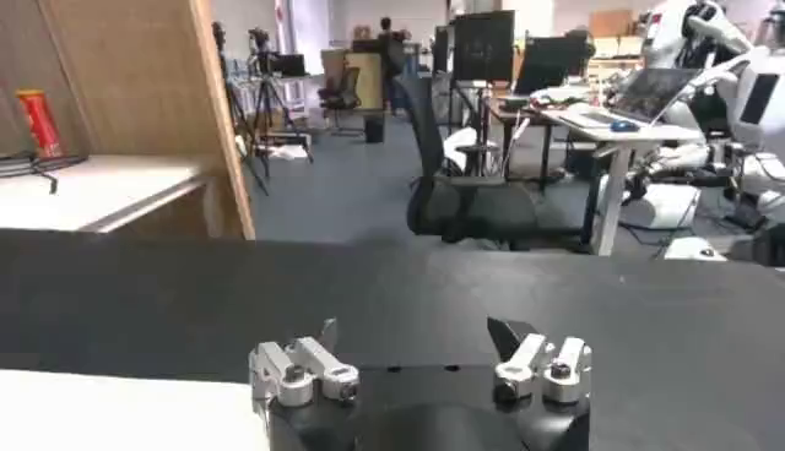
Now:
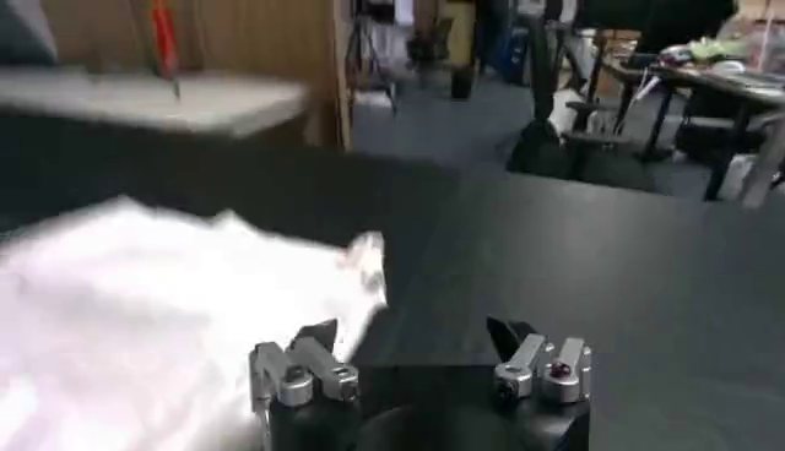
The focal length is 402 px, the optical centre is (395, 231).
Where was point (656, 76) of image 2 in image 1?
[527, 118]
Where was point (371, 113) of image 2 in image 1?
[287, 166]
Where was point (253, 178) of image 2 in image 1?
[117, 286]
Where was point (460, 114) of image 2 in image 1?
[374, 158]
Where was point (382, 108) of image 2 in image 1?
[298, 160]
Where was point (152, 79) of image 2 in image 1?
[28, 177]
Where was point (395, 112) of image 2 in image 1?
[311, 162]
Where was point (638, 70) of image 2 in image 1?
[512, 113]
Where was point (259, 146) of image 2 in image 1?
[131, 247]
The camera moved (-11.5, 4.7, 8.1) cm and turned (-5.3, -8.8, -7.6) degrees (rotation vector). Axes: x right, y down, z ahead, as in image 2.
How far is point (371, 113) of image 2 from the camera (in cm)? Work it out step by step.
Same point in image 1: (287, 166)
Lens distortion: small
With the camera's turn undone = (287, 166) rotated by (5.3, 8.8, 7.6) degrees = (361, 120)
Shift in x = 361 − 371 = -10 px
Pixels from centre = 361 − 395 = -34 px
Depth = (focal length × move right − pixels from centre × move ahead) ÷ shift = (402 × (-11.5) − (-34) × 8.1) ÷ (-10) = (-4623 − (-275.4)) ÷ (-10) = -4347.6 ÷ (-10) = 434.8 cm
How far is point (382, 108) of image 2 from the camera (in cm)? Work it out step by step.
Same point in image 1: (298, 160)
Lens distortion: small
With the camera's turn undone = (298, 160) rotated by (5.3, 8.8, 7.6) degrees = (373, 115)
Shift in x = 373 − 382 = -9 px, too small to triangulate
Depth by eye ≈ 452.6 cm
